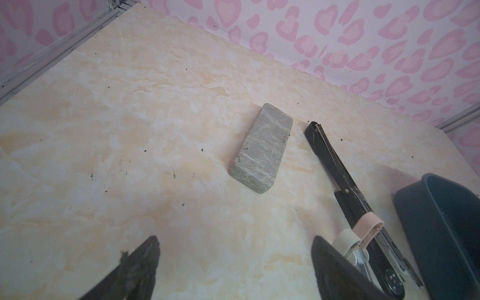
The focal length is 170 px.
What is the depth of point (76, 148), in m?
0.21
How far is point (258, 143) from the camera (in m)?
0.27
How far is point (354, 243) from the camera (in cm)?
19.4
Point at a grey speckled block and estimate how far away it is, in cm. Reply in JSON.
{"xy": [254, 167], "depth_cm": 24.1}
